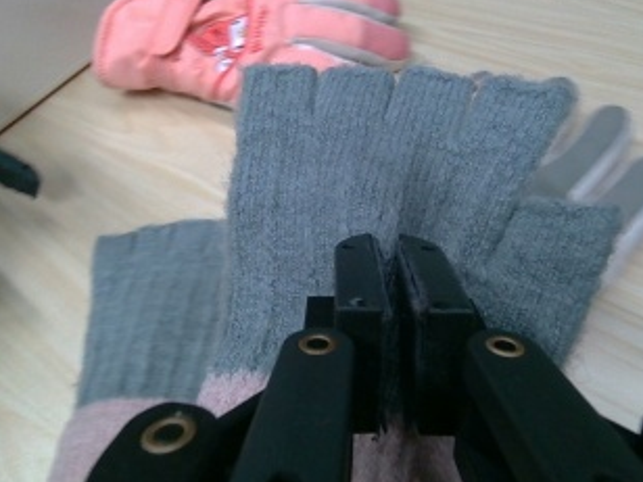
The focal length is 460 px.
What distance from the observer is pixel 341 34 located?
28.5 centimetres

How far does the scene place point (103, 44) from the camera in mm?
319

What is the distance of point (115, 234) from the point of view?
0.264 metres

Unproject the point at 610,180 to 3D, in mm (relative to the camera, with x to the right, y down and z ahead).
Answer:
(135, -28, 205)

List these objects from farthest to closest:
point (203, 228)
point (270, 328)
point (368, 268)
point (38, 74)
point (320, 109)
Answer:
point (38, 74)
point (203, 228)
point (320, 109)
point (270, 328)
point (368, 268)

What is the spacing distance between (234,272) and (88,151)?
256 millimetres

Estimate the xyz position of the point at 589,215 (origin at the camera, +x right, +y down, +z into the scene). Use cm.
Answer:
(6.1, -0.6, 10.0)

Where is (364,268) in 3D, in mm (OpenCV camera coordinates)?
(8, 5, 86)

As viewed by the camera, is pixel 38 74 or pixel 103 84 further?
pixel 38 74

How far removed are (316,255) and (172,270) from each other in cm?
15.0

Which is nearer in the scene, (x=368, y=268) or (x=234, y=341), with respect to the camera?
(x=368, y=268)

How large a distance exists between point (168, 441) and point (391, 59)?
28.3cm

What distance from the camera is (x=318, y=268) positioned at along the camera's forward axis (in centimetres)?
11.4

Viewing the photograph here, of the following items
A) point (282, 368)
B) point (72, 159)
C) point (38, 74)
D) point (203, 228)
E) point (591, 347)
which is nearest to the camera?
point (282, 368)

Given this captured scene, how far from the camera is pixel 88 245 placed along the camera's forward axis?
0.907 feet

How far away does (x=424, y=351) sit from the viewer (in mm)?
71

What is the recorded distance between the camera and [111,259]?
255 mm

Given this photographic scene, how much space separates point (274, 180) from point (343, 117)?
0.027 m

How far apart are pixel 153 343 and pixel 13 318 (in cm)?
10.1

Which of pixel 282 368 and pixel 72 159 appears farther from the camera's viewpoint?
pixel 72 159

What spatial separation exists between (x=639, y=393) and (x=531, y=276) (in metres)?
0.127

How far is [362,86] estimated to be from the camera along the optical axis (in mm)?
134

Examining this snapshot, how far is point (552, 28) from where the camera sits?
0.299 m
